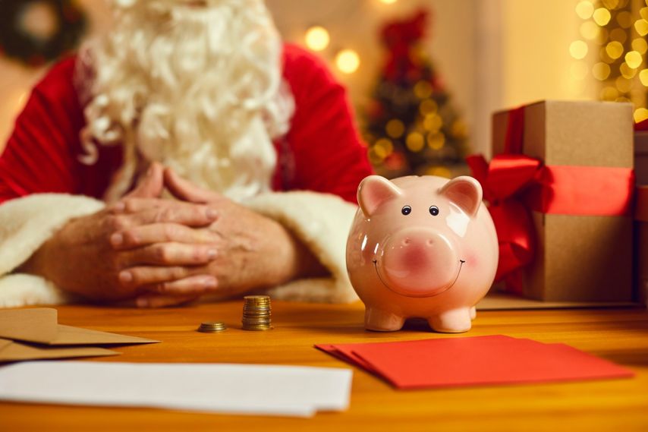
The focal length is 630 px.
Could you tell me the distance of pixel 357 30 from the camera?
4324 millimetres

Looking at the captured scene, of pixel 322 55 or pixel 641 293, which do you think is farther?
pixel 322 55

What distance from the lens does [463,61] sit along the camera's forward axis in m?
4.31

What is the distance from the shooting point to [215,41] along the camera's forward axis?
1523 mm

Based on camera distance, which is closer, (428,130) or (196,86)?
(196,86)

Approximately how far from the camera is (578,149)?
2.98 feet

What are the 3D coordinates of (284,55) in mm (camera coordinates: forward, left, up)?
(1677, 104, 425)

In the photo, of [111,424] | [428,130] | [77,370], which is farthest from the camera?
[428,130]

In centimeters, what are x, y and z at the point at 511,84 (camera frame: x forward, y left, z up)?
(395, -117, 82)

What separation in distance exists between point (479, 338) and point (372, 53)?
3879 mm

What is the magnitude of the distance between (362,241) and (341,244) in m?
0.32

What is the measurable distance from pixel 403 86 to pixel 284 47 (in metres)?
2.38

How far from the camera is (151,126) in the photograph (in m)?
1.42

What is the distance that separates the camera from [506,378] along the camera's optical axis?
1.61 feet

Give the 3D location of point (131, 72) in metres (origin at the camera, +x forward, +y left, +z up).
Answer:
(1.53, 0.47, 0.35)

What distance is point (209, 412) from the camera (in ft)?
1.37

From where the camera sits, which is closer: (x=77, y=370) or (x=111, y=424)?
(x=111, y=424)

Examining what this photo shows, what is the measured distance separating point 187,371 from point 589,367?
33 cm

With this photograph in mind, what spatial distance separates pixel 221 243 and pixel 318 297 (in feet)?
0.55

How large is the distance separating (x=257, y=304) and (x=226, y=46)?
982 mm

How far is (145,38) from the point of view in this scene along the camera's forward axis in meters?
1.56

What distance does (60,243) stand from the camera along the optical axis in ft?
3.18

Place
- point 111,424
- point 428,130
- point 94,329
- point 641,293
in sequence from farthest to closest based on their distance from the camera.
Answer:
point 428,130 > point 641,293 > point 94,329 > point 111,424
